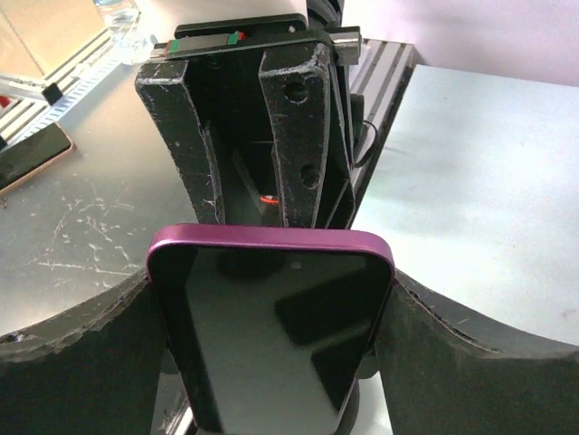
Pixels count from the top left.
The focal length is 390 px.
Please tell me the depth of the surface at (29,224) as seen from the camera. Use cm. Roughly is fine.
46cm, roughly.
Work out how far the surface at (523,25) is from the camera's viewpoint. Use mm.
542mm from the camera.
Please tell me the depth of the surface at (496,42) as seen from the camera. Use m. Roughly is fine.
Maybe 0.57m.
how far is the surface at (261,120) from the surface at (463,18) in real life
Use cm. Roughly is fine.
Best guess: 54cm.
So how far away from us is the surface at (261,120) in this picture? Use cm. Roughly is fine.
Its depth is about 16cm.
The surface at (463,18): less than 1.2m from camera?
yes
